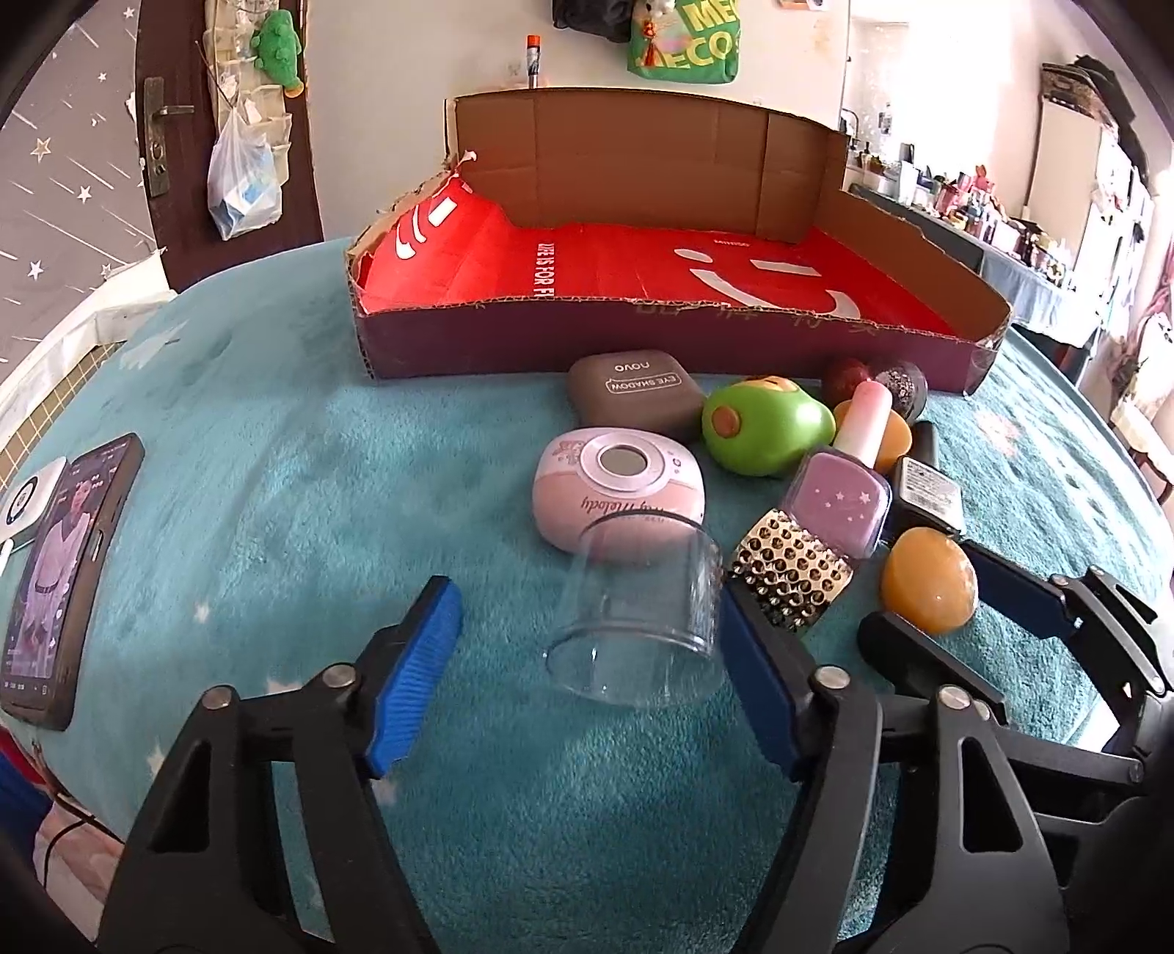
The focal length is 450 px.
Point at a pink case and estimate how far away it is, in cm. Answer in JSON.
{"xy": [577, 488], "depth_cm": 12.4}
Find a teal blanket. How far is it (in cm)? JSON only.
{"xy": [299, 494], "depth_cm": 14.6}
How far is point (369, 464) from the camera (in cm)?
15.8
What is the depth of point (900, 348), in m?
0.184
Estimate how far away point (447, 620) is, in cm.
10.5
